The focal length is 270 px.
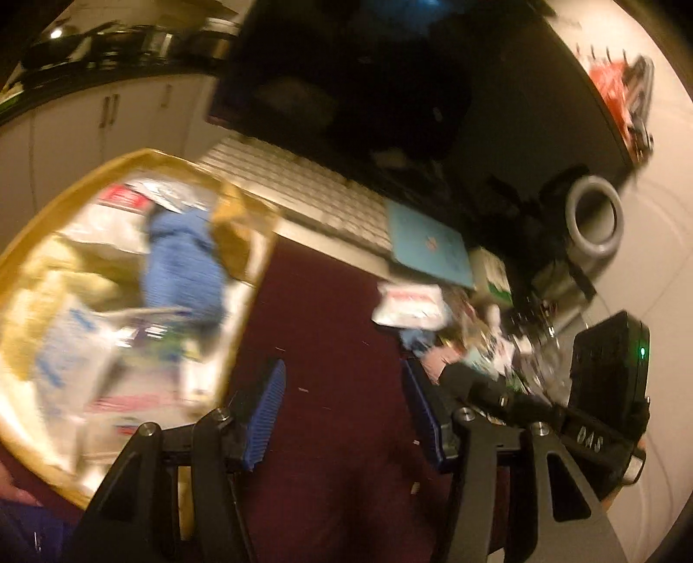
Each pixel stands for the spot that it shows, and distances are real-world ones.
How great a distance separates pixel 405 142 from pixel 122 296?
0.396m

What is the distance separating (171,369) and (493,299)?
424mm

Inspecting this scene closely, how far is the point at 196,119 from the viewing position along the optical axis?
1154 mm

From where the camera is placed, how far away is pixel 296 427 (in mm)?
165

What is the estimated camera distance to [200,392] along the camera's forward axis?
0.416 feet

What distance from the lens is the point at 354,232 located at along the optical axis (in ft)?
1.099

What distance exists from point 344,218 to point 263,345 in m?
0.207

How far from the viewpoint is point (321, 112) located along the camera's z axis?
32.2 cm

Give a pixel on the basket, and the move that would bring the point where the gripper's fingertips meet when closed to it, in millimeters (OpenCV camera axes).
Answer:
(243,243), offset (-81, -75, 70)

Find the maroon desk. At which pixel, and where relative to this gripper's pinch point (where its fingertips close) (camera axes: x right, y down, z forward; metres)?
[329,312], offset (-0.014, -0.016, 0.124)

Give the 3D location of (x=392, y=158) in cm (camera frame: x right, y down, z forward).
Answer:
(7.3, -20.7, 37.1)

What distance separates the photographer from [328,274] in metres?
0.291

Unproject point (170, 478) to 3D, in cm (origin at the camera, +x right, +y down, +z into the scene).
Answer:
(-5.4, 5.7, 5.4)

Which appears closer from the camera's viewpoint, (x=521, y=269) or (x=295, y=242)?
(x=295, y=242)

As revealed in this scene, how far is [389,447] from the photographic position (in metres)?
0.185

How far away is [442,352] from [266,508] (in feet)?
0.695

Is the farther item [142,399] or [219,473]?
[142,399]

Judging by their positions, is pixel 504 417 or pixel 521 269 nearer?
pixel 504 417

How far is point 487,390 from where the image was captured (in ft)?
0.385
